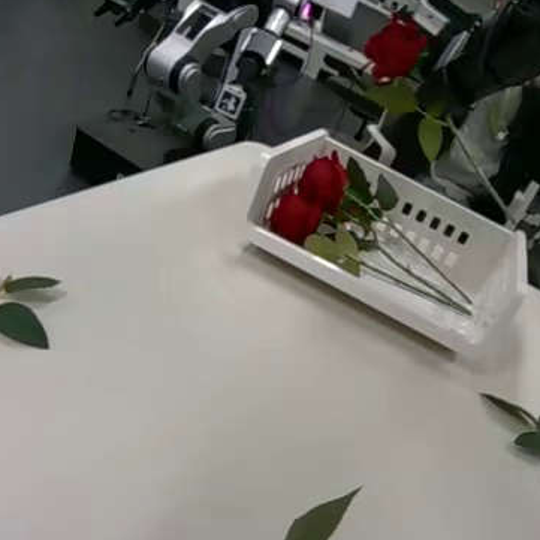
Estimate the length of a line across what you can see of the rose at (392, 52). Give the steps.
Real size ≈ 7.8 cm
Edges: (373, 72), (419, 26)
Size in pixels = √((419 − 373)² + (72 − 26)²) = 65 px
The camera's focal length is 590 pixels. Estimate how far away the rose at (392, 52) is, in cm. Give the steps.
Depth = focal length × real size / size in pixels = 590 × 7.8 / 65 = 70.8 cm
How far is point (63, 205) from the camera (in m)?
0.67
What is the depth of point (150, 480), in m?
0.42
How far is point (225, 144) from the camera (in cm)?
233.5
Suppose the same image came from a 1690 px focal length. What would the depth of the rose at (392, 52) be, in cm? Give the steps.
Depth = focal length × real size / size in pixels = 1690 × 7.8 / 65 = 202.8 cm
